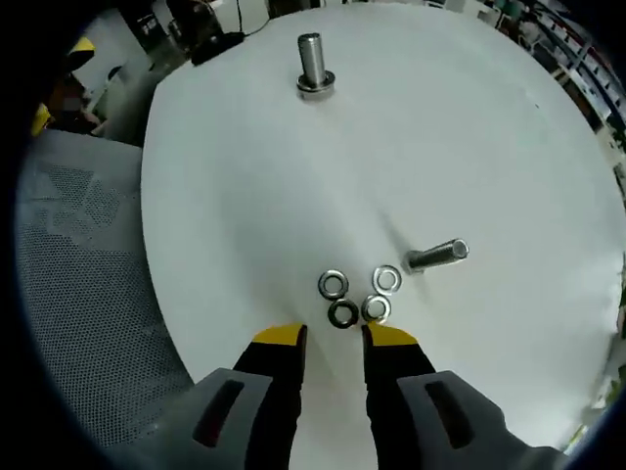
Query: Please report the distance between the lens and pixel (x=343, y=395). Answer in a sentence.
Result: Pixel (x=343, y=395) has a depth from the camera of 0.111 meters.
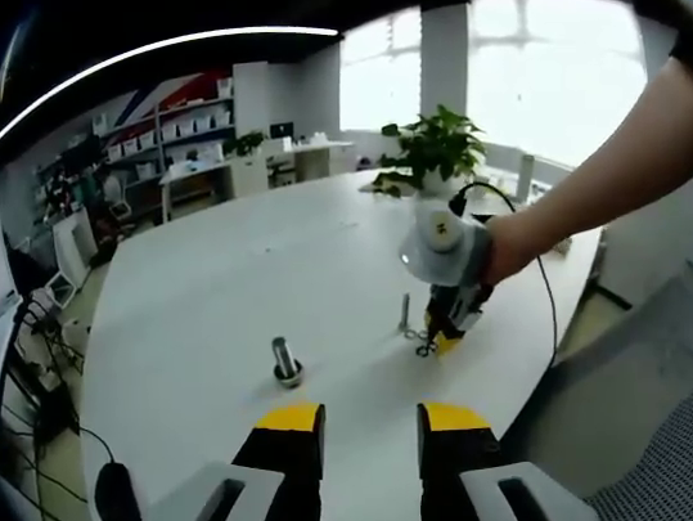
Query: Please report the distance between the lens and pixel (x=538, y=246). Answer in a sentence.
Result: Pixel (x=538, y=246) has a depth from the camera of 0.222 meters.
